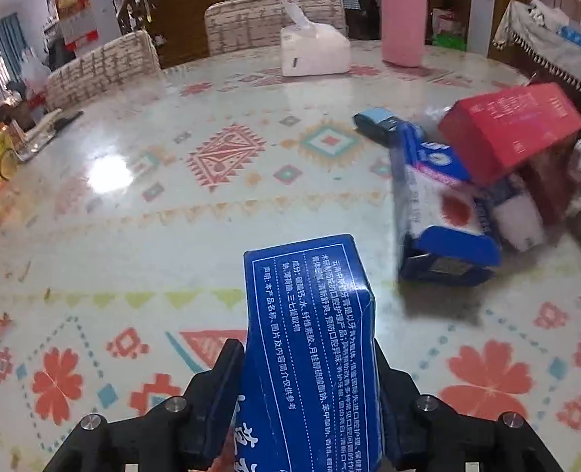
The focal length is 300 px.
> does the spot at <466, 248> sit closer to the lens than the spot at <135, 246> does
Yes
> What distance separates the spot at <531, 303> from the camera?
12.9 centimetres
> Please report the distance between the lens and the spot at <136, 78>.
58.1 centimetres
> At what distance from the camera does the spot at <416, 342> appear?
12.8 centimetres
> The spot at <375, 150> is how far from the camera?
23.5 centimetres
> Please tell me the depth of the spot at <218, 397> as seen from the camera.
7.9 centimetres
